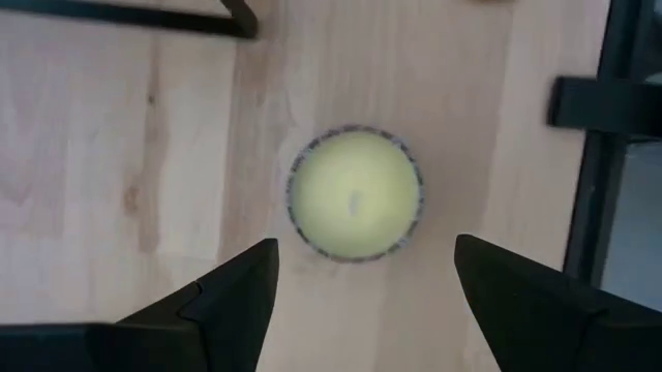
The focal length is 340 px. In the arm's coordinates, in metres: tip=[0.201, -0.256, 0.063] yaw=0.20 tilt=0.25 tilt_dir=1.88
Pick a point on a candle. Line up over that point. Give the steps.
Candle: at (356, 193)
Where the gripper would land: (359, 224)
Offset right in the image ≈ -0.001 m
Offset up in the image ≈ 0.014 m
Image right, in the arm's axes = (cos(yaw), sin(yaw)) = (cos(0.20), sin(0.20)) = (0.980, 0.199)
Image up, in the arm's axes = (-sin(yaw), cos(yaw)) = (-0.199, 0.980)
Move = offset right × image right + offset up × image up = -0.001 × (0.980, 0.199) + 0.014 × (-0.199, 0.980) = (-0.004, 0.014) m
New position = tip + move = (0.201, -0.256) + (-0.004, 0.014) = (0.197, -0.242) m
Length of the move = √((-0.004)² + 0.014²) = 0.015 m
Lined up before moving (within 0.02 m)? 0.015 < 0.02, so yes
